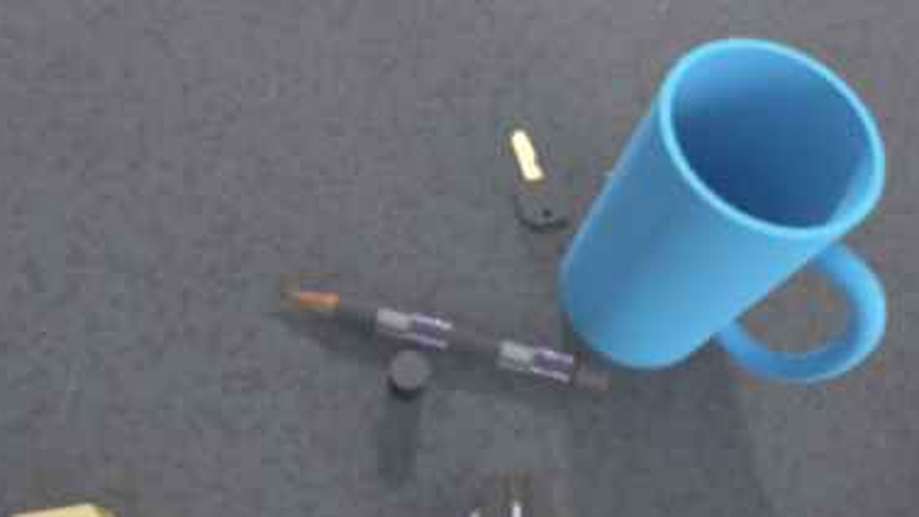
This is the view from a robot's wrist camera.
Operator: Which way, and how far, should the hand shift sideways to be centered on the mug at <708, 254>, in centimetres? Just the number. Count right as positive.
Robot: 5.8
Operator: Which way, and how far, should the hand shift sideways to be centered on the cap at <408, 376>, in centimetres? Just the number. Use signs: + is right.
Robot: -3.8
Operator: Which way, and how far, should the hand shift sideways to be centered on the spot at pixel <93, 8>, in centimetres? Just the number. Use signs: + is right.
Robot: -18.9
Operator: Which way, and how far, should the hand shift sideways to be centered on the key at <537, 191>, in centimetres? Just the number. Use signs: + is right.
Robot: 1.2
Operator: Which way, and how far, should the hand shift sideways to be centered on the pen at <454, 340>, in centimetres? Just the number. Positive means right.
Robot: -2.2
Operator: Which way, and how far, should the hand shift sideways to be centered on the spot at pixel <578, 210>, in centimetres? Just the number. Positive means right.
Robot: 3.1
